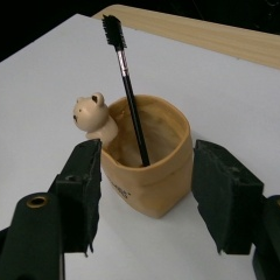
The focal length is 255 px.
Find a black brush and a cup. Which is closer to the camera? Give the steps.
Black brush: pixel (128, 82), depth ≈ 19.8 cm
Cup: pixel (149, 167), depth ≈ 16.3 cm
Compare the depths: 16.3 < 19.8
Answer: cup
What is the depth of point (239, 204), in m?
0.070
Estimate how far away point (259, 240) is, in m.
0.070
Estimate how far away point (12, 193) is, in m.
0.286
